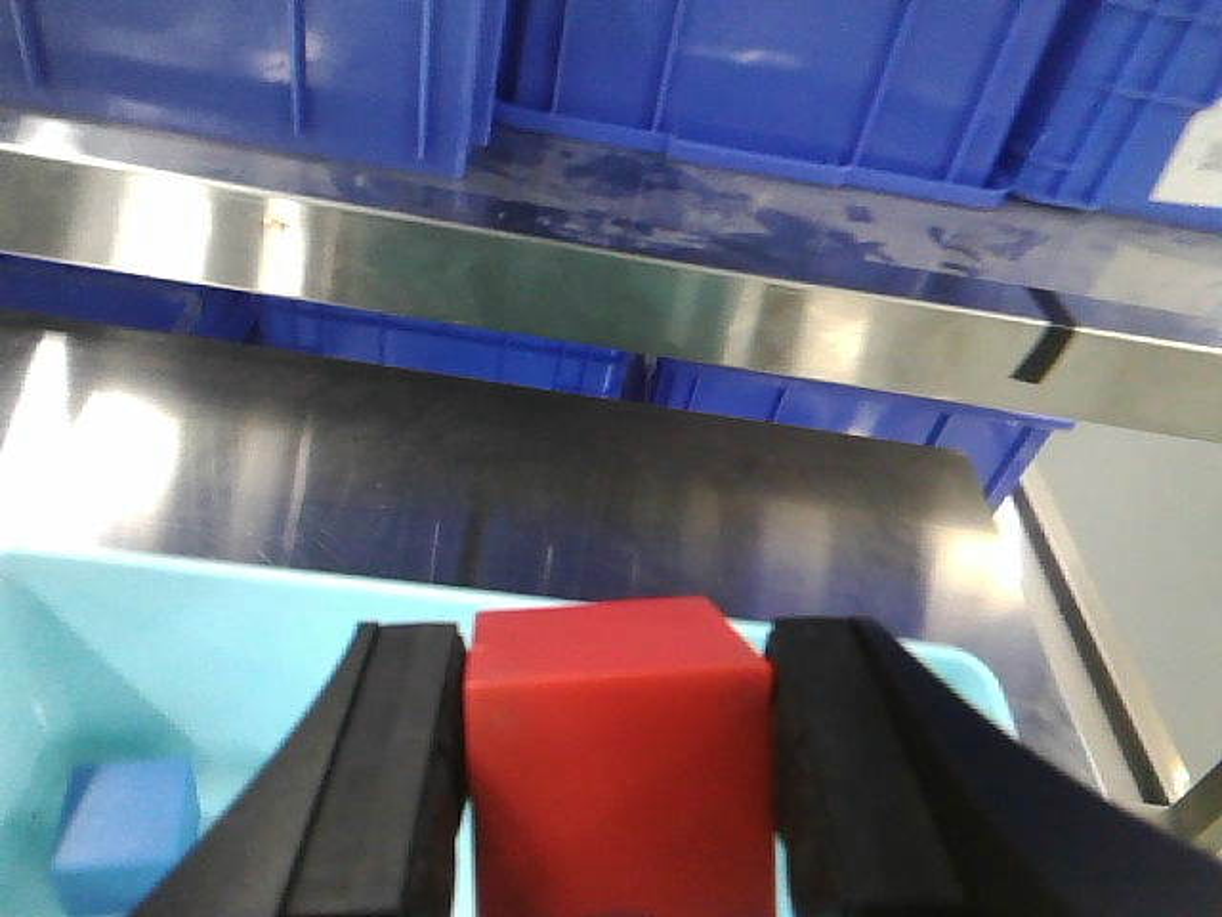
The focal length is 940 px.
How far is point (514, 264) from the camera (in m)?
0.472
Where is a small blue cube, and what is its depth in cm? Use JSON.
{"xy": [128, 822], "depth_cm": 28.7}
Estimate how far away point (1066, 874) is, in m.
0.064
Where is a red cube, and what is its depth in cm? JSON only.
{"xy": [621, 734], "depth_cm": 10.0}
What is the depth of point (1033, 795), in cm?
7.4
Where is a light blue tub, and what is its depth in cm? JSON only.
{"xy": [138, 654], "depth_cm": 30.5}
